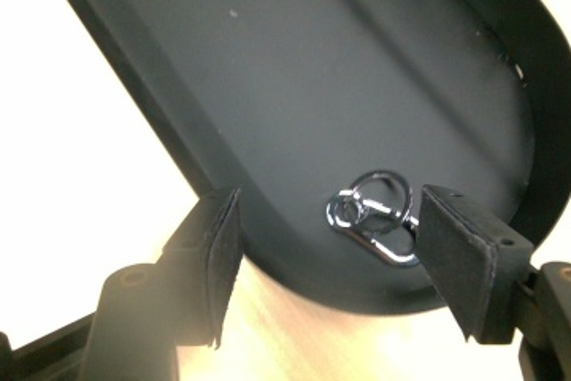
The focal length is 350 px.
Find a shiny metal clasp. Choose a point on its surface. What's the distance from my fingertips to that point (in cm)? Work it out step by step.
Where the fingertips would meet: pixel (326, 216), depth ≈ 11.2 cm
Shiny metal clasp: pixel (359, 216), depth ≈ 16.1 cm
Ahead = object depth − fingertip depth = 16.1 − 11.2 = 4.9 cm
Right of the fingertips ≈ 1.9 cm
Down from the fingertips ≈ 0.4 cm
Distance = √(ahead² + right² + down²) = √(4.9² + 1.9² + 0.4²) = 5.3 cm
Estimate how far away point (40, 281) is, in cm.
16.4
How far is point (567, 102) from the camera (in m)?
0.137
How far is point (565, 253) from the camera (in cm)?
15.6
